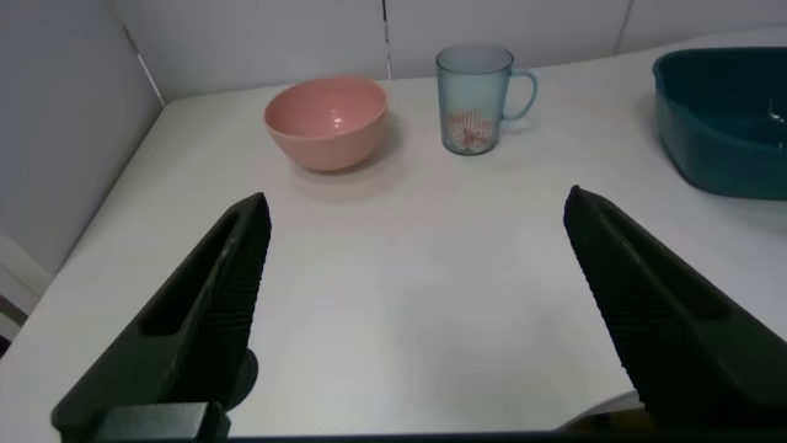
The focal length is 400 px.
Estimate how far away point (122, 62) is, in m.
0.592
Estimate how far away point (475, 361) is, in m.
0.344
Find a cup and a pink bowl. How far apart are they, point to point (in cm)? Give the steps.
Cup: at (462, 90), depth ≈ 44.8 cm
Pink bowl: at (326, 112), depth ≈ 51.7 cm
Gap in the image plane ≈ 16.5 cm
Depth gap = 51.7 − 44.8 = 6.9 cm
Straight-line distance = √(gap in the image plane² + depth gap²) = √(16.5² + 6.9²) = 17.9 cm
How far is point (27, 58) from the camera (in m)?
0.427
